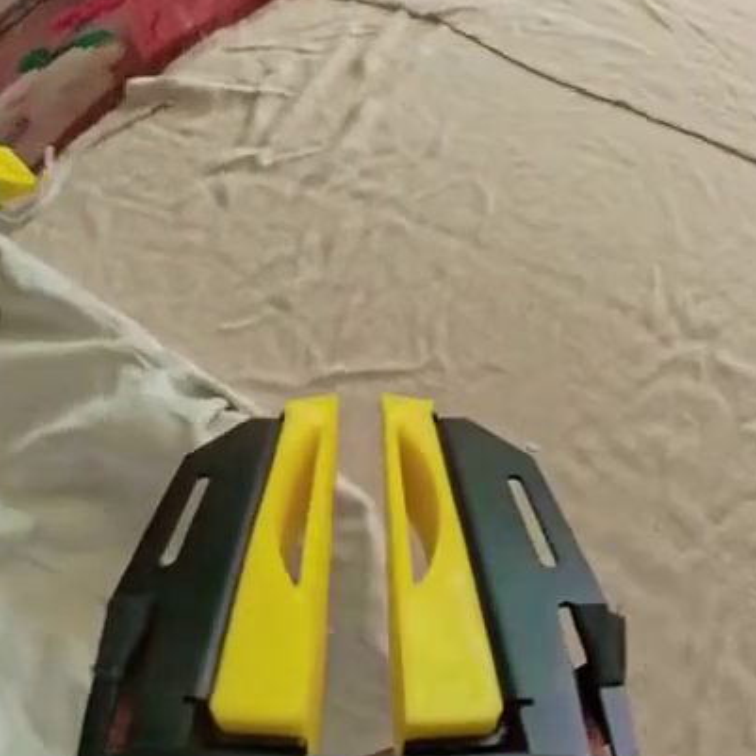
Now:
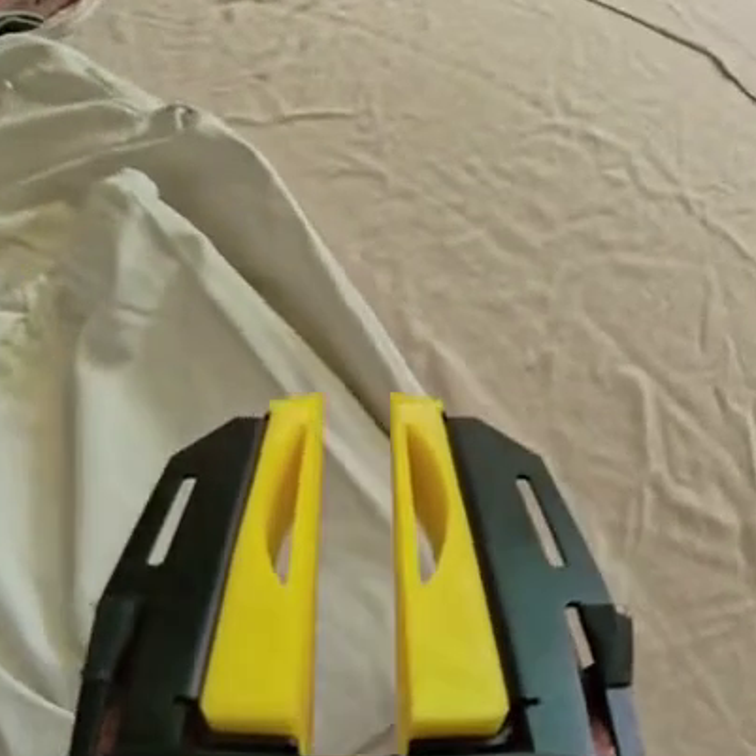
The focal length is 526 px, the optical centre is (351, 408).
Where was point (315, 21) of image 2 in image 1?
[335, 202]
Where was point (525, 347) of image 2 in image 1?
[657, 711]
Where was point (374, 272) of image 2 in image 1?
hidden
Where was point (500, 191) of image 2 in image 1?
[617, 488]
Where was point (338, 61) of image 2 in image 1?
[376, 274]
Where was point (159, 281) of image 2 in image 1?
hidden
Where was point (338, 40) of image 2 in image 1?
[369, 236]
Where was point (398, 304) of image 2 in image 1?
hidden
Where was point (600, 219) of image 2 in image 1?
[736, 508]
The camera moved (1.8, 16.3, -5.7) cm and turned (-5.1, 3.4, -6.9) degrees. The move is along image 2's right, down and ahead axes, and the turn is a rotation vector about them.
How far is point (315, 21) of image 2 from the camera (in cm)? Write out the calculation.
Same point in image 1: (335, 202)
Lens distortion: too large to triangulate
Depth ≈ 38.2 cm
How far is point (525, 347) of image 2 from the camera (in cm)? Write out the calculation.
Same point in image 1: (657, 711)
Lens distortion: too large to triangulate
Depth ≈ 26.4 cm
